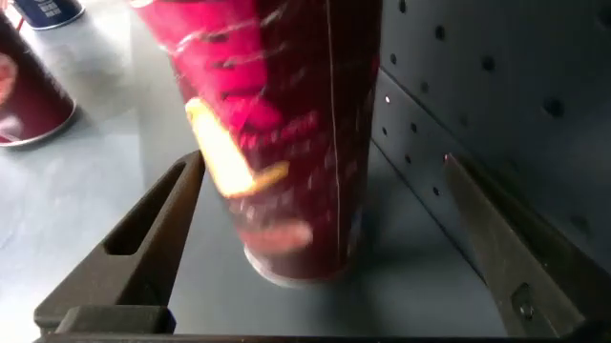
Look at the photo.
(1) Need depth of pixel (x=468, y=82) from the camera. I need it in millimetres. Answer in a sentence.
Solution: That's 112 mm.
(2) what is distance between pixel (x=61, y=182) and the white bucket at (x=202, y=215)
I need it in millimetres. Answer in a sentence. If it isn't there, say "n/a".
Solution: n/a
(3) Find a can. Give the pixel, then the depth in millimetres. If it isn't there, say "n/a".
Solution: (x=285, y=143), 86 mm
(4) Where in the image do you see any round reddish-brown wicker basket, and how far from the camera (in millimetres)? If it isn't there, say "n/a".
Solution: n/a
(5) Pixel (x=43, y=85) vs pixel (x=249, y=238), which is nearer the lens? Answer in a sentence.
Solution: Pixel (x=249, y=238) is in front.
